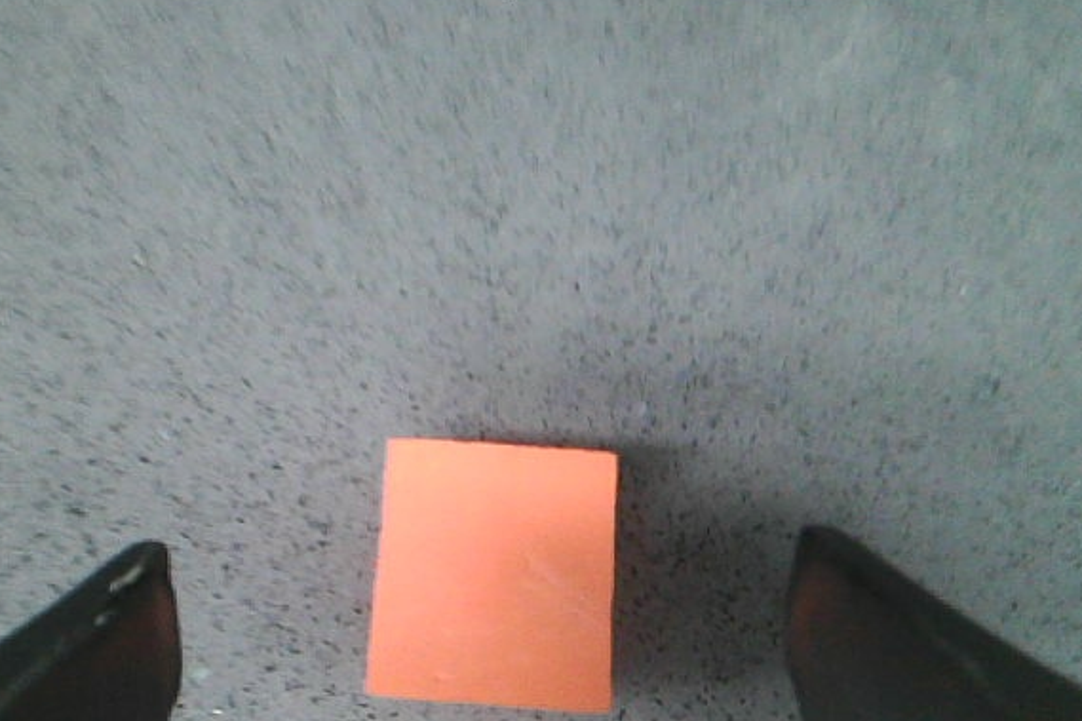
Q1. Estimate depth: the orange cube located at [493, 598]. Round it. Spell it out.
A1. Twenty-three centimetres.

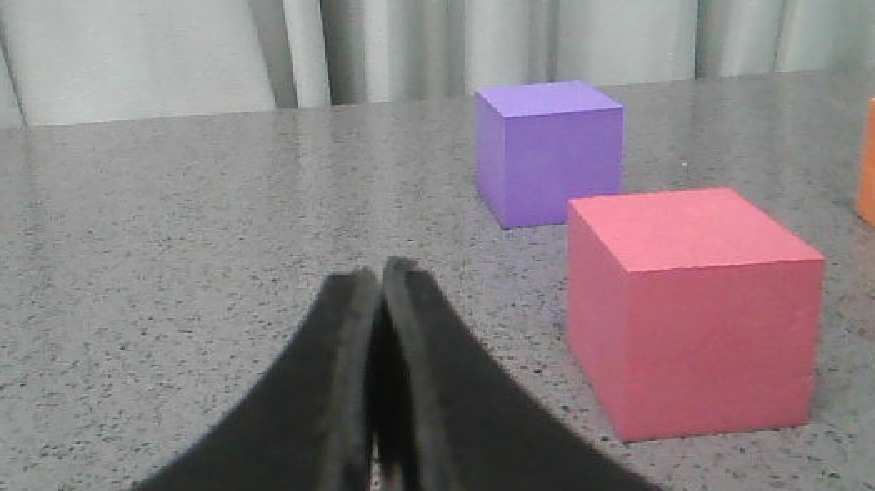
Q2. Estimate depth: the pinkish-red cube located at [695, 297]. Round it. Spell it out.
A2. Twenty-four centimetres.

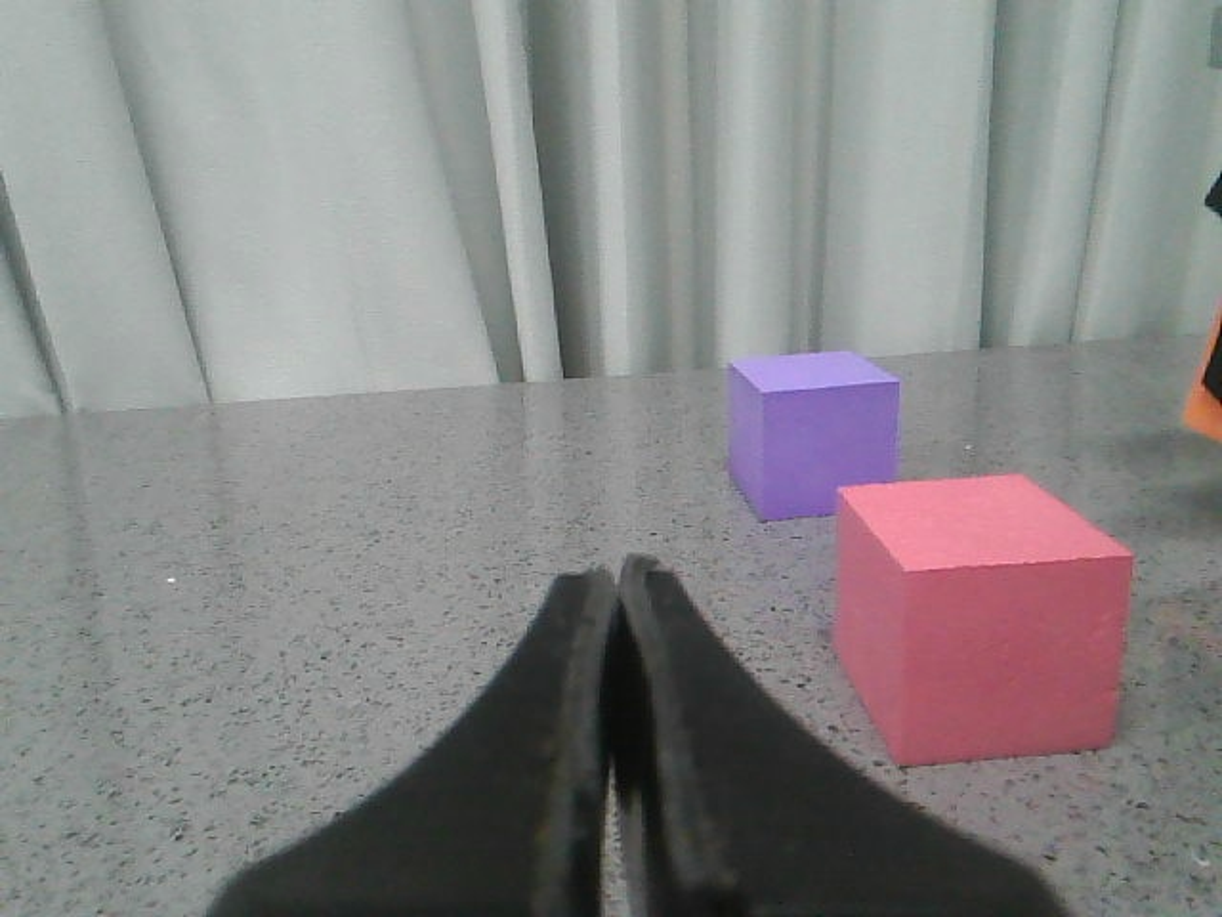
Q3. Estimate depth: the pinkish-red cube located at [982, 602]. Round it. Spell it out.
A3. Twenty-four centimetres.

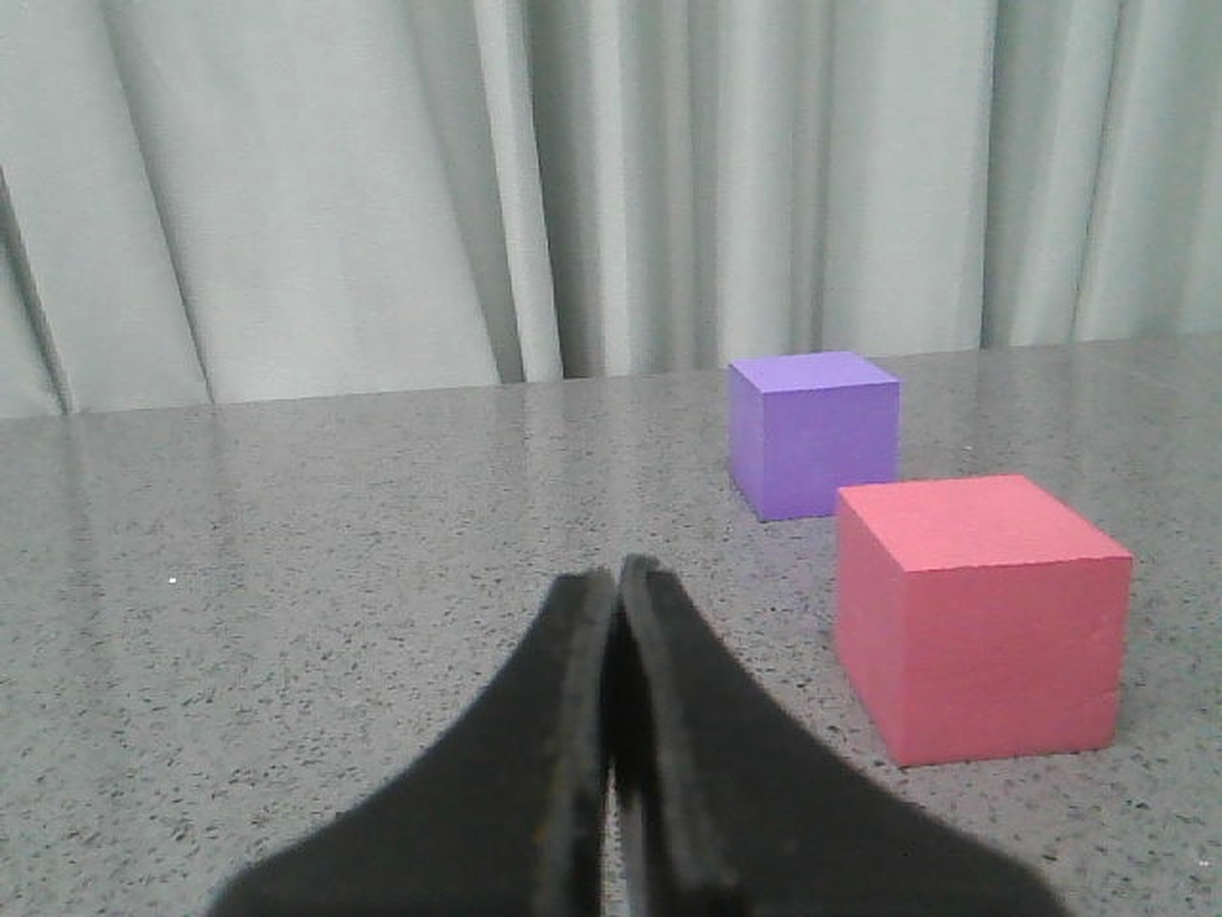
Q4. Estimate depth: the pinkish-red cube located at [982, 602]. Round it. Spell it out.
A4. Twenty-four centimetres.

